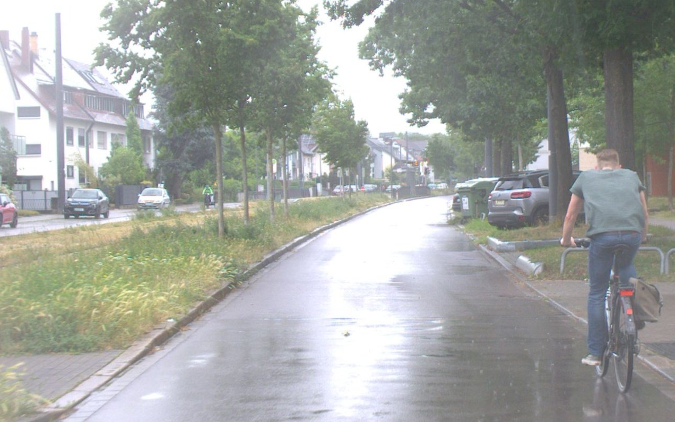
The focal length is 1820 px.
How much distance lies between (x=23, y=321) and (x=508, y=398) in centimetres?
606

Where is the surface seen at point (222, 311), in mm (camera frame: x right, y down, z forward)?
(-1355, 1181, 21547)

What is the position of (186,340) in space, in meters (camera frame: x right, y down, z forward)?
(-1.45, 1.24, 17.59)

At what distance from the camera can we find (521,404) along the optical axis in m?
12.2

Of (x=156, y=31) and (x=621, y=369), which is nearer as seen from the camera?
(x=621, y=369)

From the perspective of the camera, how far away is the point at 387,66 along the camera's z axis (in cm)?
6573

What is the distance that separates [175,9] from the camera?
34298 mm

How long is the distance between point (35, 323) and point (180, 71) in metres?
18.0

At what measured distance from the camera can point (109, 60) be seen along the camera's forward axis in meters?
35.7

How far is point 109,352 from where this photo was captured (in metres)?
16.3

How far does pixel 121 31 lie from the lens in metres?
36.1

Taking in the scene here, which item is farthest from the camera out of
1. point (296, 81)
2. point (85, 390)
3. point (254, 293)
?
point (296, 81)

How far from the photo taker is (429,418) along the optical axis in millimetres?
11554

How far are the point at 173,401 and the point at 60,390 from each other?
123cm

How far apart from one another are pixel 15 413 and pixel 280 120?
129ft

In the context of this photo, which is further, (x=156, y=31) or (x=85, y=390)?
(x=156, y=31)

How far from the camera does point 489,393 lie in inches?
483

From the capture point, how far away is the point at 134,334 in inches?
669

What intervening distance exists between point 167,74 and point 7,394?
82.9 feet

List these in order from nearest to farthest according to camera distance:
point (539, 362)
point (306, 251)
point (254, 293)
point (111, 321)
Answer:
point (539, 362) → point (111, 321) → point (254, 293) → point (306, 251)

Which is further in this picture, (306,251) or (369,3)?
(369,3)

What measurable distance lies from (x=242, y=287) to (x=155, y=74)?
40.0 ft

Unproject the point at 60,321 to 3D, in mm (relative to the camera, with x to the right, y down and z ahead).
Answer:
(-2537, 1008, 16760)
